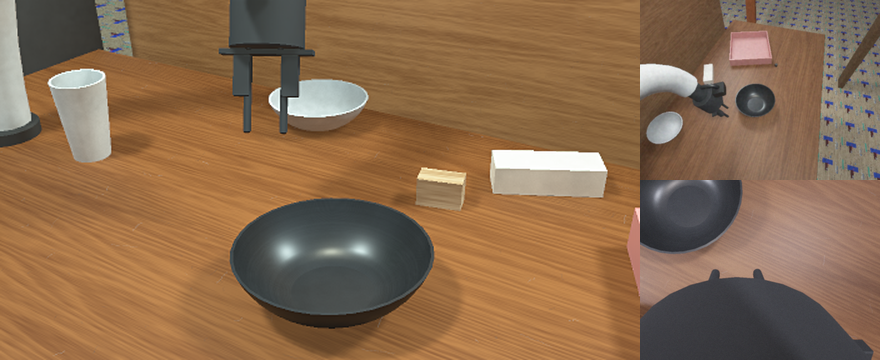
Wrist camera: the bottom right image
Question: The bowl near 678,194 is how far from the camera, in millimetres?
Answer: About 232 millimetres

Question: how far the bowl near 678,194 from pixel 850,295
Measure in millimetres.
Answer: About 350 millimetres

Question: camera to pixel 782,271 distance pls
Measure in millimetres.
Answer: About 263 millimetres

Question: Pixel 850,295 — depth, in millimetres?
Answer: About 281 millimetres

